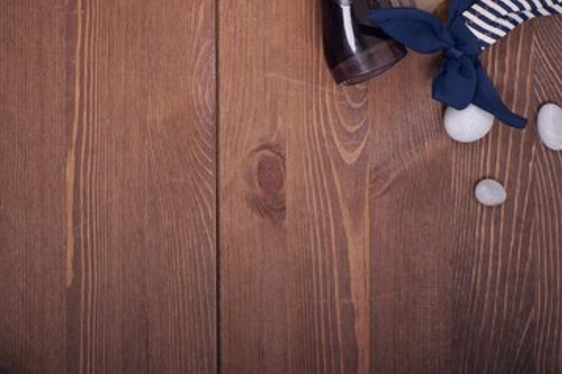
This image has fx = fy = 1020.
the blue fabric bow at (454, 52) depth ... 495 millimetres
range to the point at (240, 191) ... 522 millimetres
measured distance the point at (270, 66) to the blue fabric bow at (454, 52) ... 93 millimetres
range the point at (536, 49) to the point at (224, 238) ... 187 millimetres
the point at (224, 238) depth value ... 522 millimetres
